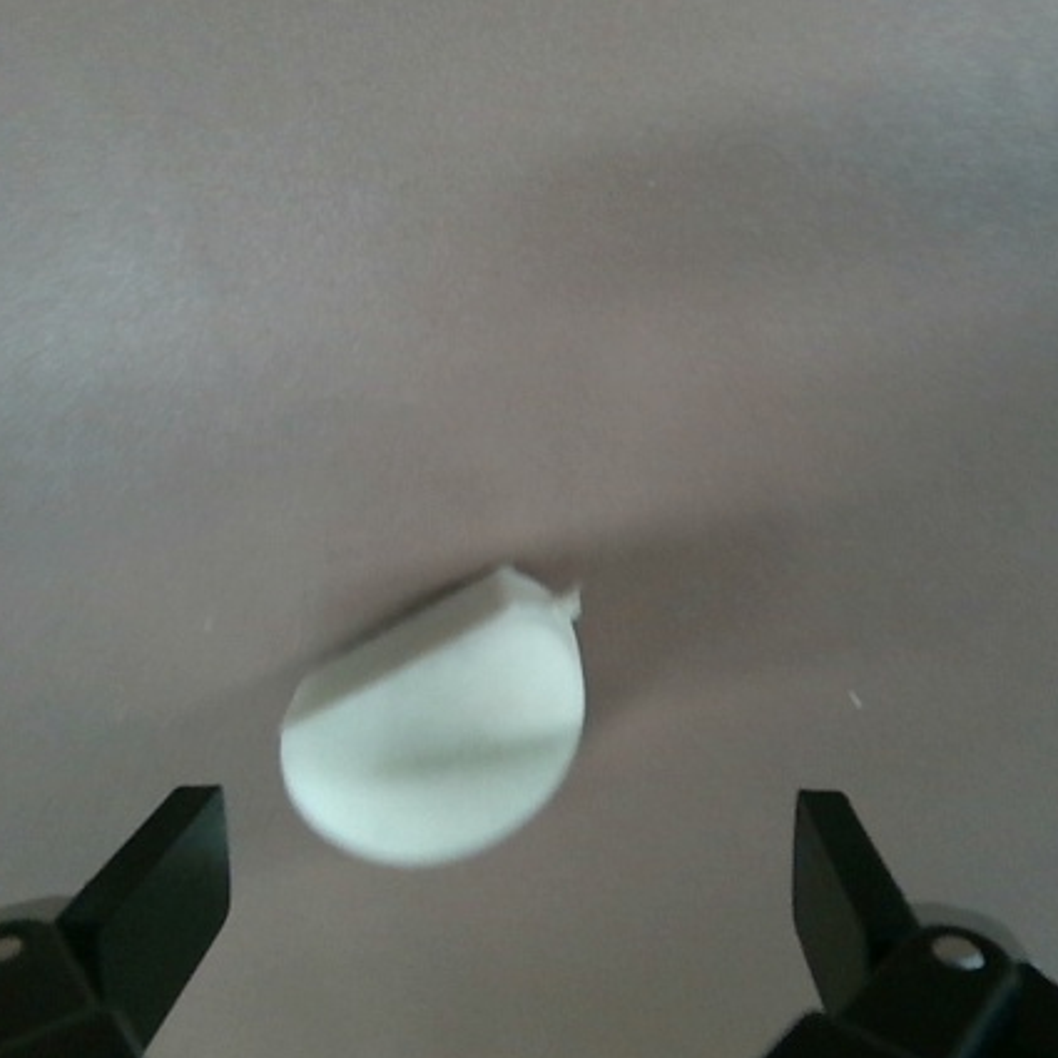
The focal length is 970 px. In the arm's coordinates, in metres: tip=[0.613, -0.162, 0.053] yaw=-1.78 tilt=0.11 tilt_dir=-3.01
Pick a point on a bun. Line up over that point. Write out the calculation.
Bun: pixel (436, 730)
Spot straight below the gripper: (514, 749)
Offset right in the picture ≈ -0.015 m
Offset up in the picture ≈ 0.005 m
Picture right, in the arm's axes = (cos(yaw), sin(yaw)) = (cos(-1.78), sin(-1.78)) = (-0.208, -0.978)
Picture up, in the arm's axes = (-sin(yaw), cos(yaw)) = (0.978, -0.208)
Move = offset right × picture right + offset up × picture up = -0.015 × (-0.208, -0.978) + 0.005 × (0.978, -0.208) = (0.008, 0.014) m
Goal = tip + move = (0.613, -0.162) + (0.008, 0.014) = (0.621, -0.148) m
Length of the move = √(0.008² + 0.014²) = 0.016 m
Lined up already (within 0.02 m)? 0.016 < 0.02, so yes
